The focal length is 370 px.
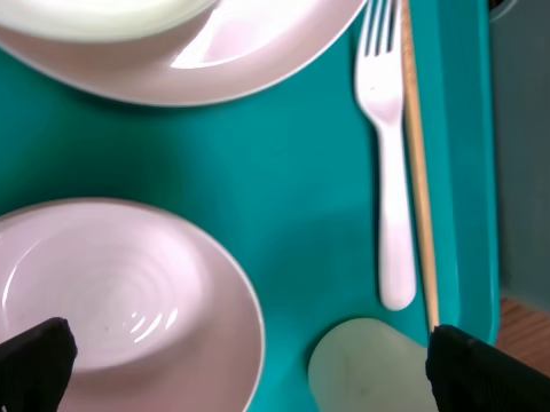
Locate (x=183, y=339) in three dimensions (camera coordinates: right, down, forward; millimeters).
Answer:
(-45, 65, 178)

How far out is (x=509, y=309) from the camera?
0.26 meters

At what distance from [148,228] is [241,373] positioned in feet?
0.24

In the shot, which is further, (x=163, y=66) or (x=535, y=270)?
(x=535, y=270)

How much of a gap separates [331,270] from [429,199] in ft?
0.22

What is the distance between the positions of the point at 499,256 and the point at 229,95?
183 millimetres

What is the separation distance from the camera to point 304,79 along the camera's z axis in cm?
17.5

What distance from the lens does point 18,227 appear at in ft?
0.46

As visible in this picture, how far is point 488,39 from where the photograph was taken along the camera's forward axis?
0.19 m

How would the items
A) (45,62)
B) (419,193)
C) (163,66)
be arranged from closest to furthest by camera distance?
(45,62) < (163,66) < (419,193)

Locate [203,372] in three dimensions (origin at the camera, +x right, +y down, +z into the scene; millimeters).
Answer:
(-33, 77, 169)

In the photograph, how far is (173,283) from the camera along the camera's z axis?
0.565ft

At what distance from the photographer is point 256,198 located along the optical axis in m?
0.18

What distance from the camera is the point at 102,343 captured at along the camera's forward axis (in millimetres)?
169

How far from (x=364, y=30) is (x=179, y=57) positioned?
8.6 cm

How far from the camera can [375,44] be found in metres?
0.18
